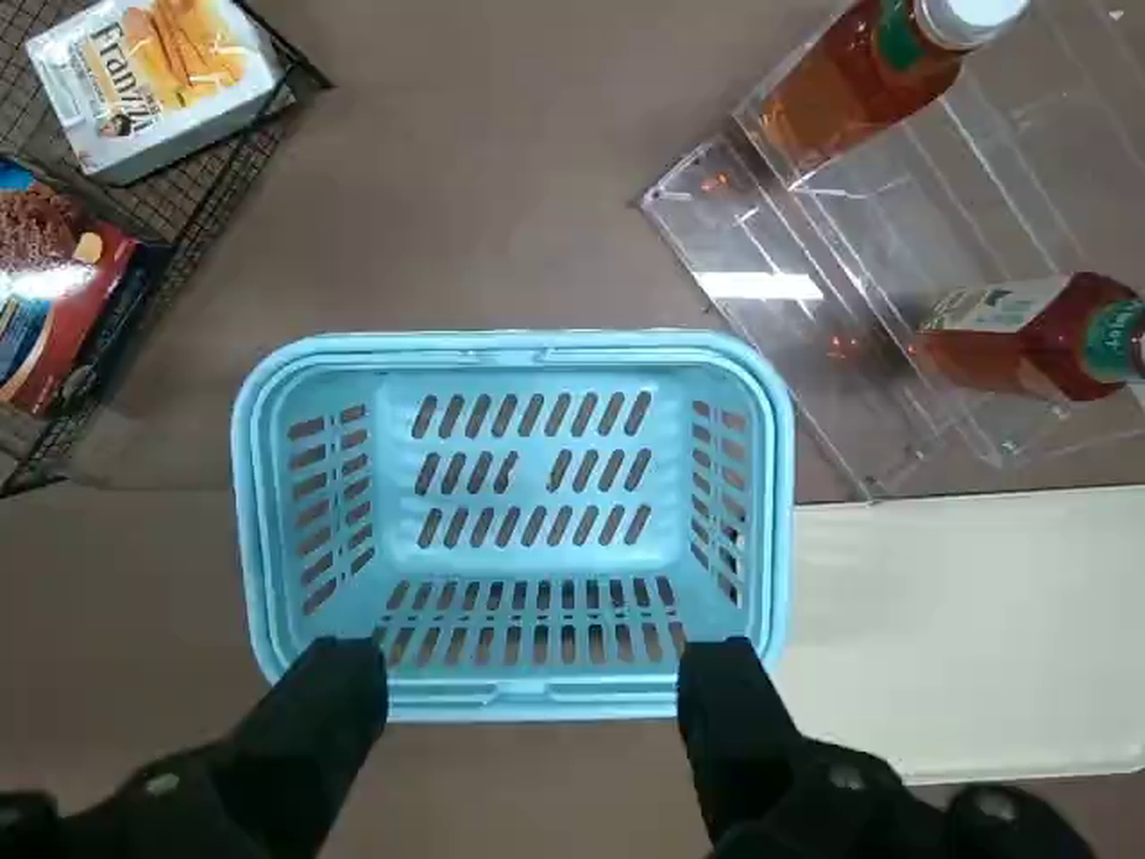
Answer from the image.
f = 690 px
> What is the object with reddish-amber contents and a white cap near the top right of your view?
It is a bottle of reddish-amber liquid.
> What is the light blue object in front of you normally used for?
Carrying or holding items
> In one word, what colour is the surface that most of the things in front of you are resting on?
Brown
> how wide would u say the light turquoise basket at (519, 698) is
32.1 centimeters
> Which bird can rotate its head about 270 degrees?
An owl
